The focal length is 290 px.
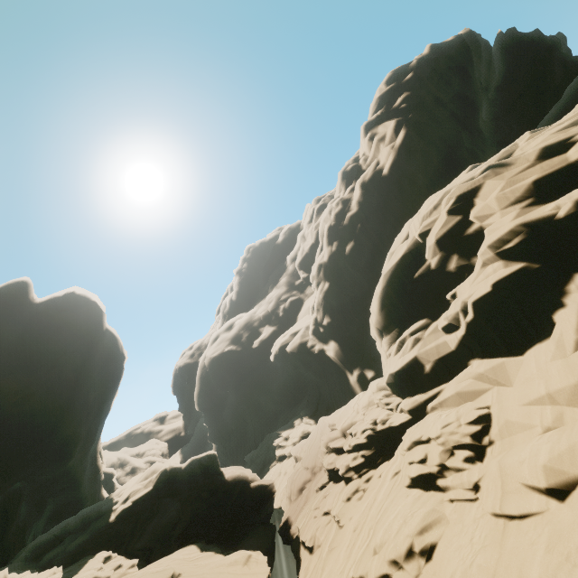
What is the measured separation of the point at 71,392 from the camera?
28406 mm

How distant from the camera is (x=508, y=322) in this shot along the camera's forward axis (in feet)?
41.9

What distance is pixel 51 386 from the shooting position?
27578 millimetres

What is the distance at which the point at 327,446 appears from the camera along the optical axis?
2112 centimetres

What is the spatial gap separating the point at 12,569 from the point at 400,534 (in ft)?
71.4

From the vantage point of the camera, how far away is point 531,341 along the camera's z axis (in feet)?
39.7

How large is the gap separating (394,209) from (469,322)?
23.7 m

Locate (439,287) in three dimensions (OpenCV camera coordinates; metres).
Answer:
(9.02, -0.08, 17.34)

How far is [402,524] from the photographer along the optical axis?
1112 centimetres

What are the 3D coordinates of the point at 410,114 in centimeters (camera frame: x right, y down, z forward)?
(1436, -2065, 3416)

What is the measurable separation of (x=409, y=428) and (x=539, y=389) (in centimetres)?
731

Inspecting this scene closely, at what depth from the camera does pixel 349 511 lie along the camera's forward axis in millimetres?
14836

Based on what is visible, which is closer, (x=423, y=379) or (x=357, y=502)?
(x=357, y=502)

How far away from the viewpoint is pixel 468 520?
32.5 ft

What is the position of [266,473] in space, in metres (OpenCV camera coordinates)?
(-3.00, 25.06, 39.22)

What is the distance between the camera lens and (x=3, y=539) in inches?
811

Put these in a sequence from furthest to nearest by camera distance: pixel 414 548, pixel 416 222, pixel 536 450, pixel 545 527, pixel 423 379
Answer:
pixel 416 222 > pixel 423 379 > pixel 414 548 > pixel 536 450 > pixel 545 527

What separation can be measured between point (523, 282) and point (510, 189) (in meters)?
4.25

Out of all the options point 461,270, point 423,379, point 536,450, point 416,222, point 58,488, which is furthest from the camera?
point 58,488

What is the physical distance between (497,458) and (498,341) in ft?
16.9

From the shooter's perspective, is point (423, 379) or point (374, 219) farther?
point (374, 219)

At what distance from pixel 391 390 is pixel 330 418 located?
592 centimetres

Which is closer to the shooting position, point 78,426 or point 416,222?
point 416,222
